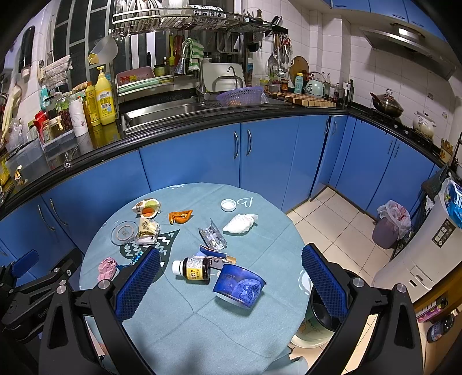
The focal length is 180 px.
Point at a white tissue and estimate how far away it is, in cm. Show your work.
Position in the image: (239, 224)
Endpoints: (240, 214), (240, 233)
Size in pixels = 233 - 214 = 19 px
True size: about 4.4 cm
Depth = focal length * true size / size in pixels = 180 * 4.4 / 19 = 41.7 cm
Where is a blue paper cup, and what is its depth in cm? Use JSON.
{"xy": [238, 285], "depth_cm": 23.9}
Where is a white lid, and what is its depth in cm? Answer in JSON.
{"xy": [177, 266], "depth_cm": 30.3}
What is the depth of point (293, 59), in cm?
111.3
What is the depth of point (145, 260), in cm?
8.9
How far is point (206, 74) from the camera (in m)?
0.833
